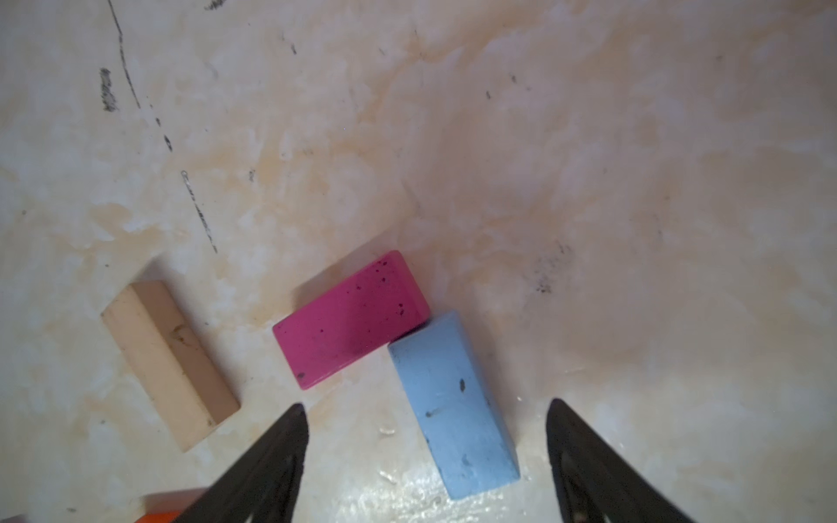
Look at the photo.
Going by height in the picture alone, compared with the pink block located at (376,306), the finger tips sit lower.
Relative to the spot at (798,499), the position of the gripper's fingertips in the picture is higher.
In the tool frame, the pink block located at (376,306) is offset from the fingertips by 1.8 cm to the left, 2.0 cm up and 3.2 cm forward.
